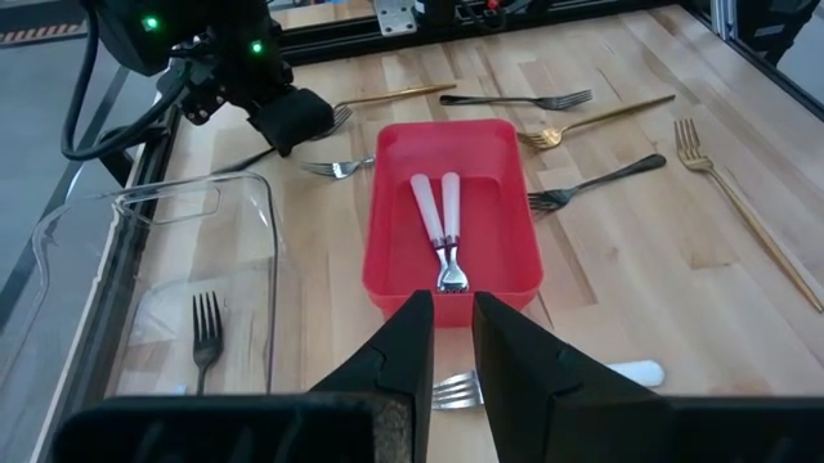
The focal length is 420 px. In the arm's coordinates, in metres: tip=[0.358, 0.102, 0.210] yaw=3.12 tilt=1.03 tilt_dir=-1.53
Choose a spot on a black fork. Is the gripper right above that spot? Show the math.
Black fork: at (206, 331)
Spot straight below the gripper: below the picture
Gap right in the picture ≈ -0.208 m
Gap up in the picture ≈ 0.102 m
Picture right, in the arm's axes = (cos(yaw), sin(yaw)) = (cos(3.12), sin(3.12)) = (-1.000, 0.022)
Picture up, in the arm's axes = (-sin(yaw), cos(yaw)) = (-0.022, -1.000)
Move = gap right × picture right + gap up × picture up = -0.208 × (-1.000, 0.022) + 0.102 × (-0.022, -1.000) = (0.206, -0.107) m
New position = tip + move = (0.358, 0.102) + (0.206, -0.107) = (0.564, -0.005) m
Length of the move = √(0.206² + (-0.107)²) = 0.232 m
Lined up (within 0.02 m)? 0.232 ≥ 0.02, so no
